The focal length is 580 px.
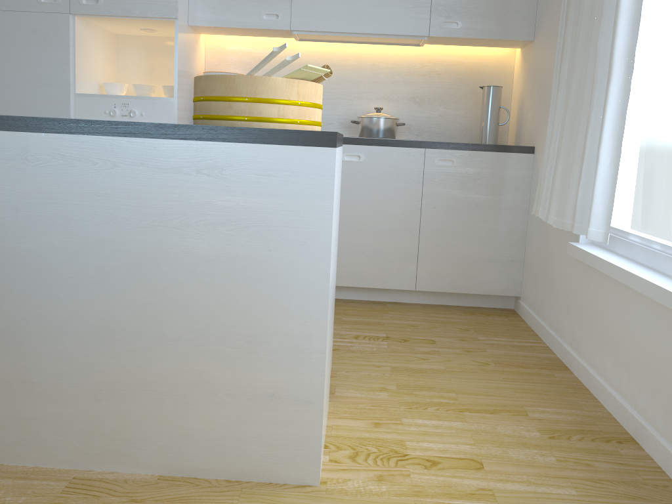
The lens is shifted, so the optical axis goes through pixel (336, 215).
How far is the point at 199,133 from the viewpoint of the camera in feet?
4.80

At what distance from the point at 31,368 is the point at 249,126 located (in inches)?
34.4

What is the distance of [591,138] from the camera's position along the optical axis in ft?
7.15

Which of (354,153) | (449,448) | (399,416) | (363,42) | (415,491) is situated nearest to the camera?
(415,491)

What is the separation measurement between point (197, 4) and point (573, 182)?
2.32 m

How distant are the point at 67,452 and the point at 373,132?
96.6 inches

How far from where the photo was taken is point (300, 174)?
147 cm

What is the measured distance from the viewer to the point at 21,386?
5.14ft

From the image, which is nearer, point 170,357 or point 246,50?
point 170,357

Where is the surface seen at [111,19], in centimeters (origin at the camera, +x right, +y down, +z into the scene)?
(-126, -110, 327)

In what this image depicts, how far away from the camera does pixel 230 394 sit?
1.55 metres

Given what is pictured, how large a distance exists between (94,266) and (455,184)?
7.16 ft

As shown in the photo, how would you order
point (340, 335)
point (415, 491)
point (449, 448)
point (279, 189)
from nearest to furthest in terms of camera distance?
point (279, 189) → point (415, 491) → point (449, 448) → point (340, 335)

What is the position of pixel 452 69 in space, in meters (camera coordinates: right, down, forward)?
(0.75, -0.94, 3.74)

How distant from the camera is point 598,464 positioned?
1.75 m

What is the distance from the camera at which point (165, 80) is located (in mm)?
3808

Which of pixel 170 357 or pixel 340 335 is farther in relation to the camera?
pixel 340 335

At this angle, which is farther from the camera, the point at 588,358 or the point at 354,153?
the point at 354,153

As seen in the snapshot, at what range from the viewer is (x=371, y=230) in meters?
3.30

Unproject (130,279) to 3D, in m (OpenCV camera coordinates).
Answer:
(-0.54, 0.17, 1.52)

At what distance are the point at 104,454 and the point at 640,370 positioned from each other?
168cm

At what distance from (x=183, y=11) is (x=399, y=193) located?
160 centimetres

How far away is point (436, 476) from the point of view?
165 centimetres
